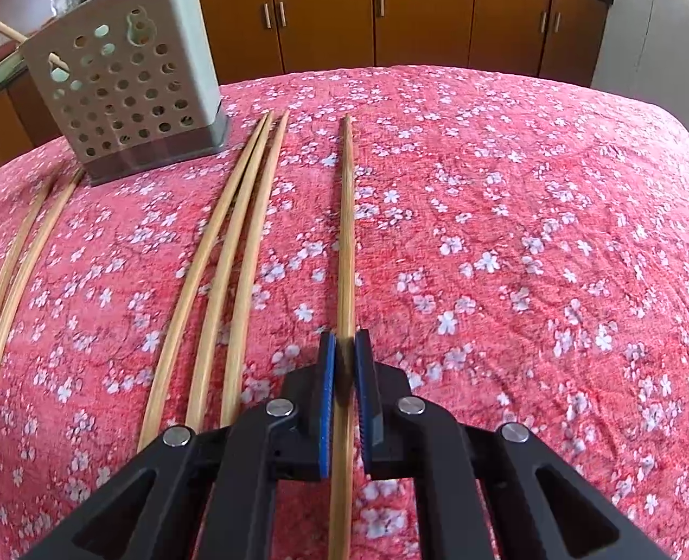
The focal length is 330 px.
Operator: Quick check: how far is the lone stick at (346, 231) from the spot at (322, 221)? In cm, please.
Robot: 1.8
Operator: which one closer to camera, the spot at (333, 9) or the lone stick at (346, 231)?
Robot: lone stick at (346, 231)
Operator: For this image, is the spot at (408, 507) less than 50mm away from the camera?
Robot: No
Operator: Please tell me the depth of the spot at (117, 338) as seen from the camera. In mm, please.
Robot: 138
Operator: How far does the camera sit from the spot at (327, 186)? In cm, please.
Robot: 19.3
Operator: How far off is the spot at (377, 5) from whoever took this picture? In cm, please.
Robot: 97.6
